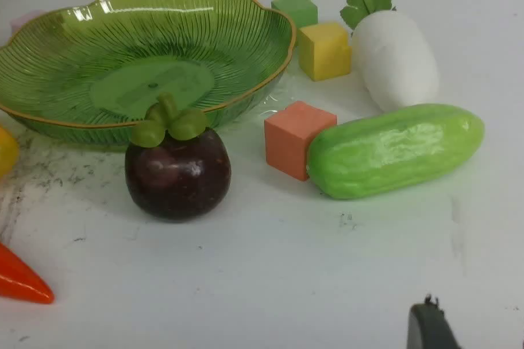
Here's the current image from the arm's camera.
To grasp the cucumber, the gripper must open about 47 millimeters.
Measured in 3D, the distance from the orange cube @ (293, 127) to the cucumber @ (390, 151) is 65 millimeters.
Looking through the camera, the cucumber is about 311 millimeters away.
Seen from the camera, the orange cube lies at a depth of 335 millimeters.
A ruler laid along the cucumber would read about 115 millimeters.
